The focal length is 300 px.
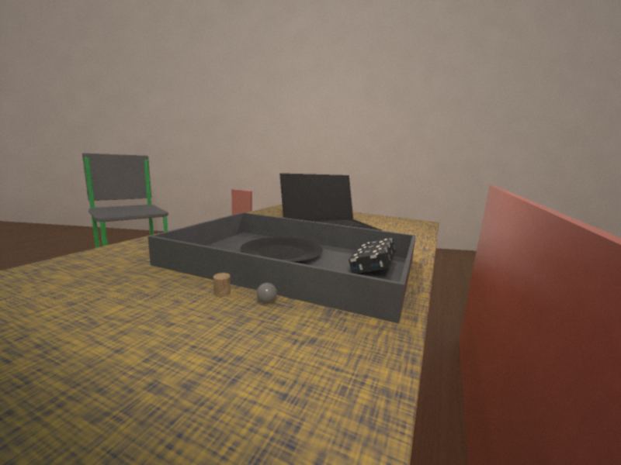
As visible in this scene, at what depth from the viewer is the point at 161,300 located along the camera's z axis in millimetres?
572

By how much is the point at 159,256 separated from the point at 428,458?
3.311 ft

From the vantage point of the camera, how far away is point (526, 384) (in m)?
0.560

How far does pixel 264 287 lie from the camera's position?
1.853ft

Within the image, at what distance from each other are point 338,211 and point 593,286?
40.53 inches

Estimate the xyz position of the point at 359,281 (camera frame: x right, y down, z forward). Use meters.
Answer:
(0.090, 0.090, 0.544)

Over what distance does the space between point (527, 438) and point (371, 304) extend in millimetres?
350

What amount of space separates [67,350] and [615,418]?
66.5 cm

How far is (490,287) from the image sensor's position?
101.9 cm

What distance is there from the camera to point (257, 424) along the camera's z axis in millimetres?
319

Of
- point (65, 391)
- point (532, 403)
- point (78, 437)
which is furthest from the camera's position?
point (532, 403)

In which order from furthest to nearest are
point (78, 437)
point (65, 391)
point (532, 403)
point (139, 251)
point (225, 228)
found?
point (225, 228) → point (139, 251) → point (532, 403) → point (65, 391) → point (78, 437)

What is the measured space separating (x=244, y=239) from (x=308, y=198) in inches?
16.41

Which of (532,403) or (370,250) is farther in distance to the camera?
(370,250)

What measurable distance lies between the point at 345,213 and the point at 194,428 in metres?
1.154

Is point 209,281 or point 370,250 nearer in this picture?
point 209,281

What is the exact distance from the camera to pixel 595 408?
0.344 metres

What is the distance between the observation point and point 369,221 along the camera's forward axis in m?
1.432

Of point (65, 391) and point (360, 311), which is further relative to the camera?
point (360, 311)

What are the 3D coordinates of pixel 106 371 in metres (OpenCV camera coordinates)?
(-0.261, 0.179, 0.383)

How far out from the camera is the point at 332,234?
0.965 m

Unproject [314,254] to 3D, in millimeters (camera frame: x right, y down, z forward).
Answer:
(12, 62, 840)

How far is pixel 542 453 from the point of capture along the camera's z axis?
45.4 cm
